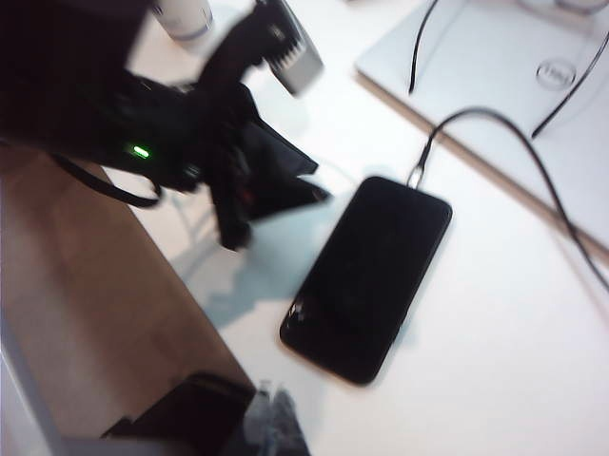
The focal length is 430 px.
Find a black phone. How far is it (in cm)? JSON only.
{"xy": [366, 275], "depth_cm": 34.1}
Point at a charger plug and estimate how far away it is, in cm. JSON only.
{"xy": [416, 175], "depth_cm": 37.4}
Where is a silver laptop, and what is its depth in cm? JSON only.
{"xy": [533, 105], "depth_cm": 36.9}
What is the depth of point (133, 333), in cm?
117.8
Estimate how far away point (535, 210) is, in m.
0.347
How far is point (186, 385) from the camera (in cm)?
103.5
